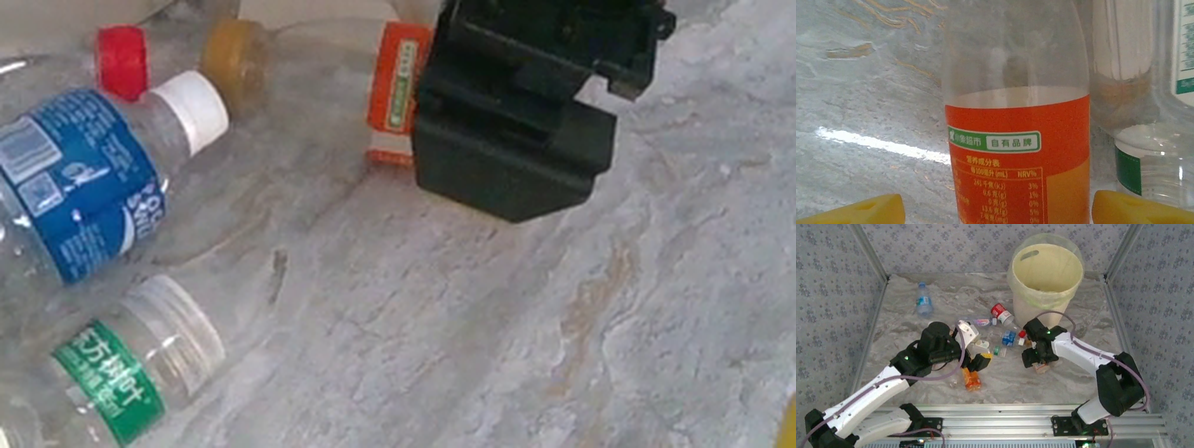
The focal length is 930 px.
| fingertip-to-green-labelled bottle seen at (111, 383) distance | 22 centimeters. |
